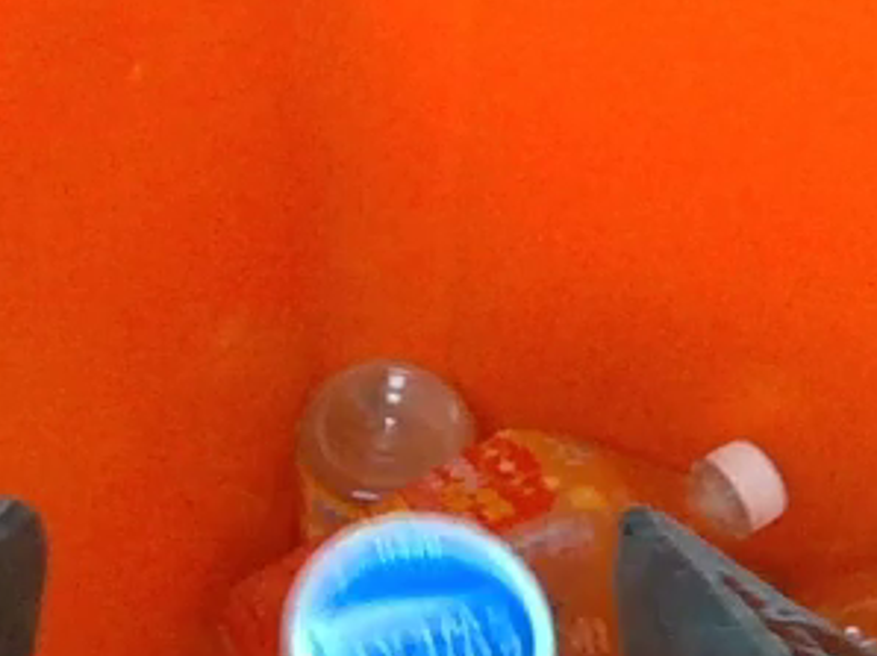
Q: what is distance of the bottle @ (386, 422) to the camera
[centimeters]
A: 44.4
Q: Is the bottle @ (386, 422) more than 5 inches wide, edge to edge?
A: No
